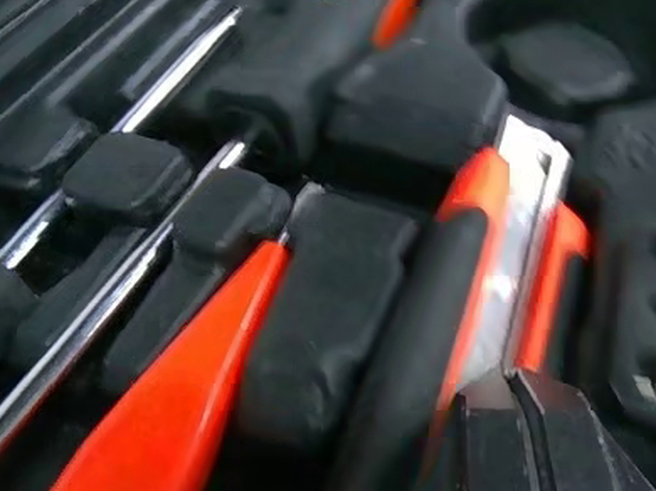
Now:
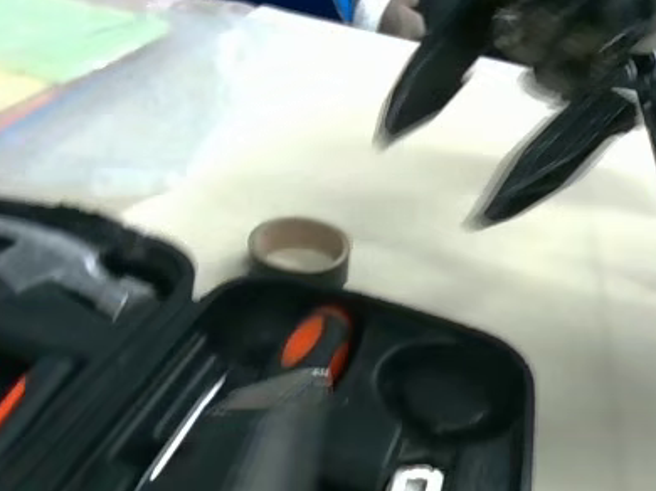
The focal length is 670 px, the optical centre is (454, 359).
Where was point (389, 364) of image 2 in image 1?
[480, 6]
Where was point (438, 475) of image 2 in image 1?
[564, 152]
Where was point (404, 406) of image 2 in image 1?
[506, 62]
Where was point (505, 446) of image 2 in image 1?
out of view
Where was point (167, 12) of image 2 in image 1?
out of view
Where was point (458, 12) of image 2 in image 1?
out of view
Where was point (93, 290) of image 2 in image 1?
out of view
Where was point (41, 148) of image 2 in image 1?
out of view
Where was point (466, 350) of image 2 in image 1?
out of view
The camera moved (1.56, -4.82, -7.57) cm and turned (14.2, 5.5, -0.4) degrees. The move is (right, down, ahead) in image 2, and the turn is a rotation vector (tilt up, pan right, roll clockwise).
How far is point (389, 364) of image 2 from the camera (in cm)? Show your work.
Match in image 1: (480, 6)
Lens distortion: small
Without the rotation = (480, 6) rotated by (-14.2, -5.5, 0.4) degrees = (418, 197)
Parallax in y = 197 - 364 = -167 px
Pixels from centre = 197 - 359 = -162 px
Depth = (focal length · move down - pixels from centre · move ahead) / parallax = (670 · (-4.82) - (-162) · (-7.57)) / (-167) = (-3229.4 - 1226.34) / (-167) = -4455.74 / (-167) = 26.7 cm
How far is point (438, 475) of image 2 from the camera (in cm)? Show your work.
Match in image 1: (564, 152)
Lens distortion: small
Without the rotation = (564, 152) rotated by (-14.2, -5.5, 0.4) degrees = (496, 326)
Parallax in y = 326 - 475 = -149 px
Pixels from centre = 326 - 359 = -33 px
Depth = (focal length · move down - pixels from centre · move ahead) / parallax = (670 · (-4.82) - (-33) · (-7.57)) / (-149) = (-3229.4 - 249.81) / (-149) = -3479.21 / (-149) = 23.4 cm
